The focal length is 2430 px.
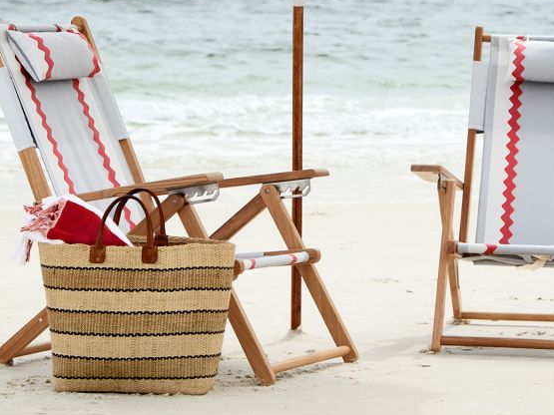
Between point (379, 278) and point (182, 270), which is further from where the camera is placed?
point (379, 278)

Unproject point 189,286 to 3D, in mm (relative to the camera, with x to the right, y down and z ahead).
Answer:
(-202, 183, 5609)

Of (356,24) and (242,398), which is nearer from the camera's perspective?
(242,398)

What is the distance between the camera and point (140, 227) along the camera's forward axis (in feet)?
20.8

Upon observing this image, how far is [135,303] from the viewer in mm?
5572

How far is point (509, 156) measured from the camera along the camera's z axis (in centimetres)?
774

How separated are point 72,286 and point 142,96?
1929 centimetres

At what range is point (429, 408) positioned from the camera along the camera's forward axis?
17.9 ft

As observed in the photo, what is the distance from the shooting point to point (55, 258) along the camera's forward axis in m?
5.62

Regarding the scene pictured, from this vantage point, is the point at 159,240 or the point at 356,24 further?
the point at 356,24

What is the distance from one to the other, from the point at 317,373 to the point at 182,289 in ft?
2.62

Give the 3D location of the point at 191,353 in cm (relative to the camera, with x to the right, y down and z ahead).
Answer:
(-20, 34, 568)

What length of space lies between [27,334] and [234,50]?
74.1 feet

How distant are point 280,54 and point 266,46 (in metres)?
0.58

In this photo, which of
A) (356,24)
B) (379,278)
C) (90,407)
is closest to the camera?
(90,407)

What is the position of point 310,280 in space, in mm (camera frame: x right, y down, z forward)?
(92, 199, 6581)

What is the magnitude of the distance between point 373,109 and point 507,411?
62.2 ft

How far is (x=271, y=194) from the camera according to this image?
20.9 feet

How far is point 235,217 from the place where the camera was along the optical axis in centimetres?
631

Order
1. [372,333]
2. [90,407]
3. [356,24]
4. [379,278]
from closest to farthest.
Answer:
1. [90,407]
2. [372,333]
3. [379,278]
4. [356,24]

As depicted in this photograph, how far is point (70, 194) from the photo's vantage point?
6.22 m

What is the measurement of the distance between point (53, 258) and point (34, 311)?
7.83 feet

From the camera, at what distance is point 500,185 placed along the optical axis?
767cm
